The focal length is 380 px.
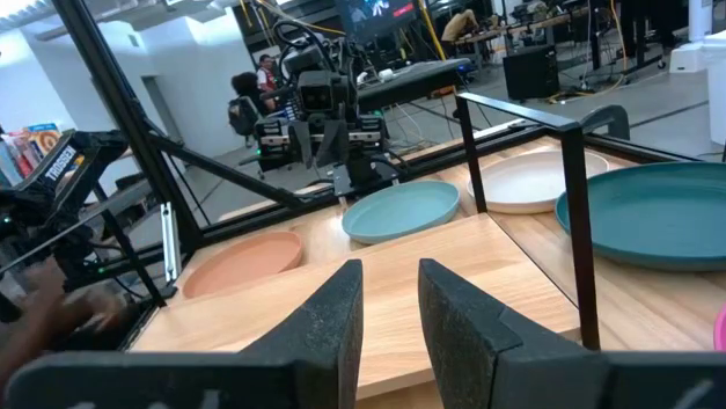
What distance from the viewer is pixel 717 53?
2.105 meters

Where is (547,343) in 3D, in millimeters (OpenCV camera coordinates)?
(29, 22, 59)

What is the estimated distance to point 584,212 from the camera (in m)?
0.214

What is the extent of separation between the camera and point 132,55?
3.454 m

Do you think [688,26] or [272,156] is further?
[688,26]

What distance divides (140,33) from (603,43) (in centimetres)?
477.9

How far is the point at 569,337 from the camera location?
244 mm

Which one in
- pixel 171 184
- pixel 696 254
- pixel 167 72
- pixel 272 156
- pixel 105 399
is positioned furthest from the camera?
pixel 167 72

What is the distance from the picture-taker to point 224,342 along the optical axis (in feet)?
1.124

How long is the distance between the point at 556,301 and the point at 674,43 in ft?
16.073

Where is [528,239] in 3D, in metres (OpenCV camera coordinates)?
(0.186, 0.039, 0.422)

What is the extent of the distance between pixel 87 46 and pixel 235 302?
0.508 meters

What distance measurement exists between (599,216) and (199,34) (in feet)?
12.766

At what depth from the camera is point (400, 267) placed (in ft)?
1.244

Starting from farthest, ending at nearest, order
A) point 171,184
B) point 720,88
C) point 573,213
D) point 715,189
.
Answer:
point 720,88 → point 171,184 → point 715,189 → point 573,213

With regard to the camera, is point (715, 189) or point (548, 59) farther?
point (548, 59)

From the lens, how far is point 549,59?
386.3 cm

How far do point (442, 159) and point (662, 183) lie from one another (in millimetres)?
361

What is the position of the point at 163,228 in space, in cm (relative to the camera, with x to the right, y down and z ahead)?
(-35.9, 4.4, 67.0)

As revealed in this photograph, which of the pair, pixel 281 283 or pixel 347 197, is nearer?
pixel 281 283

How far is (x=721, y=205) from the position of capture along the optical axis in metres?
0.369

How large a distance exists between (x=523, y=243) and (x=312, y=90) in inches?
13.45

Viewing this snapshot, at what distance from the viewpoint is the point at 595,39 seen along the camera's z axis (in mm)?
3951
